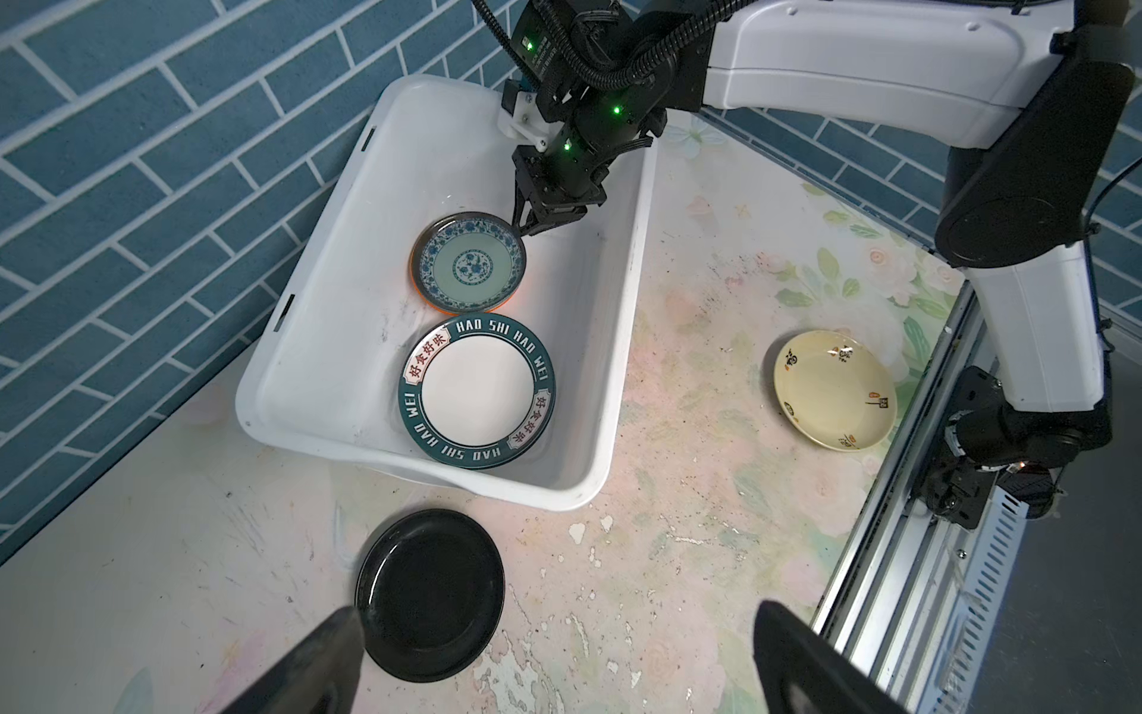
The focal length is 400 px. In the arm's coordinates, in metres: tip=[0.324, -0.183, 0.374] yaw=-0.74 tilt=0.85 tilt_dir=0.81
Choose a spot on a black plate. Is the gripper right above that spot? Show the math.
Black plate: at (430, 594)
Where the gripper would land: (541, 578)
Offset right in the image ≈ -0.114 m
Offset up in the image ≈ -0.012 m
Image right, in the arm's axes = (cos(yaw), sin(yaw)) = (cos(-0.74), sin(-0.74)) = (0.738, -0.674)
Image up, in the arm's axes = (-sin(yaw), cos(yaw)) = (0.674, 0.738)
Move = offset right · image right + offset up · image up = -0.114 · (0.738, -0.674) + (-0.012) · (0.674, 0.738) = (-0.092, 0.068) m
Goal = tip + move = (0.324, -0.183) + (-0.092, 0.068) = (0.232, -0.115) m
Distance to move = √((-0.092)² + 0.068²) = 0.114 m
Lined up (within 0.02 m)? 0.114 ≥ 0.02, so no
